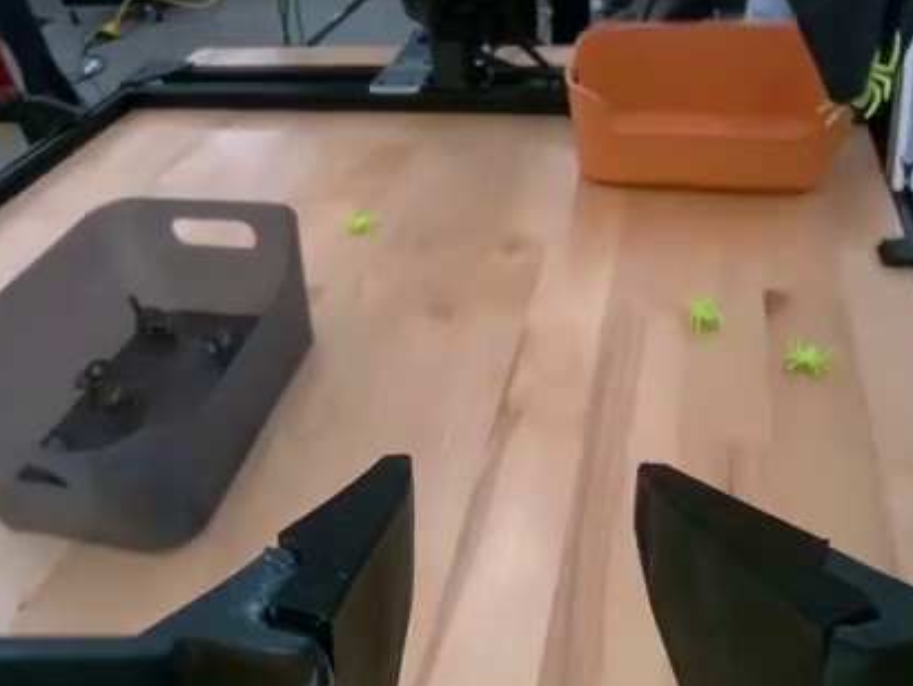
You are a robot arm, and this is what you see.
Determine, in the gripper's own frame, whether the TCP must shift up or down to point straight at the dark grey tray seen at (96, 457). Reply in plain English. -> You'd move down.
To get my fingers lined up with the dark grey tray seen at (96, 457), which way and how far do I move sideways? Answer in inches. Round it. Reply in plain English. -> Approximately 6 inches to the left.
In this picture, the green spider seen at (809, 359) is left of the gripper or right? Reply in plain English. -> Right, I think.
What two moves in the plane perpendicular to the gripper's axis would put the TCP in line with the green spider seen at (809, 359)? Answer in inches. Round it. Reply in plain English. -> Go 7 inches to the right and 3 inches down.
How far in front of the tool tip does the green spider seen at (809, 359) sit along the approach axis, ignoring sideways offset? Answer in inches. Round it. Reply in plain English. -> Around 11 inches forward.
